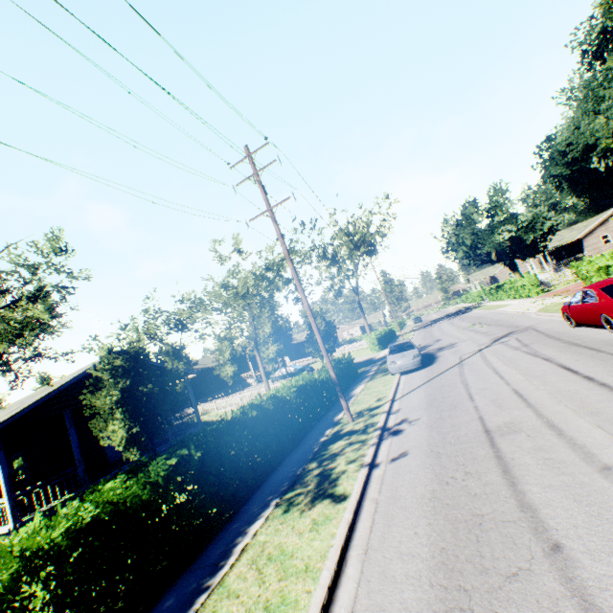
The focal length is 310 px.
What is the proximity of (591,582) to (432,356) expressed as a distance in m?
17.1

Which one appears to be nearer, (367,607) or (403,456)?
(367,607)

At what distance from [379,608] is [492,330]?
66.7 feet

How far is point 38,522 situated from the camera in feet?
17.1

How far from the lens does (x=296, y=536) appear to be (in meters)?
5.47

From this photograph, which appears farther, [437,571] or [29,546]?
[29,546]

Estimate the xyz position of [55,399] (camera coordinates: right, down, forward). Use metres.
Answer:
(-11.14, 4.14, 13.58)

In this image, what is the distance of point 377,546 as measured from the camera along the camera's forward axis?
4.63 meters

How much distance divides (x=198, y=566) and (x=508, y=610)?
5.18 m

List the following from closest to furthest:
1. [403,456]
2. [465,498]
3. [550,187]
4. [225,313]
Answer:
[465,498] → [403,456] → [225,313] → [550,187]

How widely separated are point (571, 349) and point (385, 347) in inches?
1139

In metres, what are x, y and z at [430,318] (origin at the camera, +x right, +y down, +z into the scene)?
(29.69, 2.87, 73.38)

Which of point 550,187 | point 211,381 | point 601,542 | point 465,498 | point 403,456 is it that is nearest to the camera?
point 601,542

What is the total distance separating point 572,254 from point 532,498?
63626 millimetres

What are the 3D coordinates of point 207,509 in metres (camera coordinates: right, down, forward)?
(-2.27, 4.64, 7.03)

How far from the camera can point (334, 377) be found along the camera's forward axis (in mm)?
11500

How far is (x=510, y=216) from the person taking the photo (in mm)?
36531

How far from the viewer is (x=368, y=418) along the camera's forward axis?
36.2 ft

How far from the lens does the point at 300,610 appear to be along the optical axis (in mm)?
3861

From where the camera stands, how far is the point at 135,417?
11383 millimetres

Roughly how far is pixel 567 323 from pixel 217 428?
14.9m

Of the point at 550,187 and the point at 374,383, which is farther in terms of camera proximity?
the point at 550,187

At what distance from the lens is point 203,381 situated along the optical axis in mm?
39438
